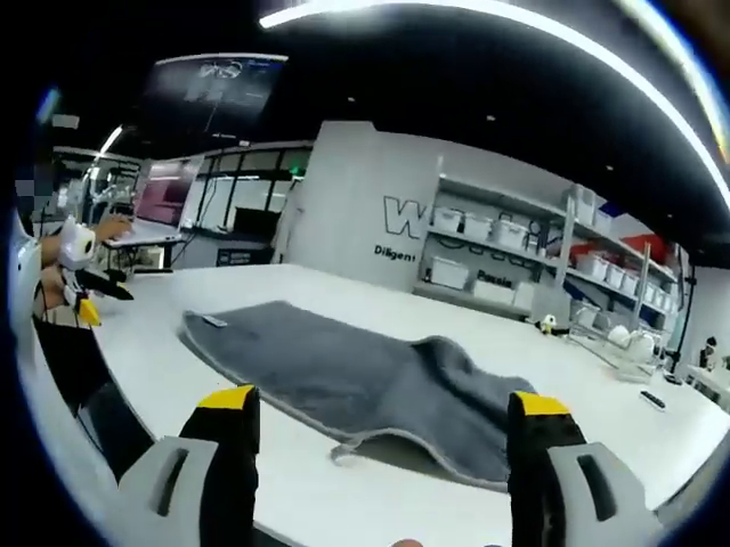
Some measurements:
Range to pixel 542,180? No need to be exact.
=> 2.5 metres
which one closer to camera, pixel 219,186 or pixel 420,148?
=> pixel 420,148
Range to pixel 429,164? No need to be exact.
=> 2.8 metres
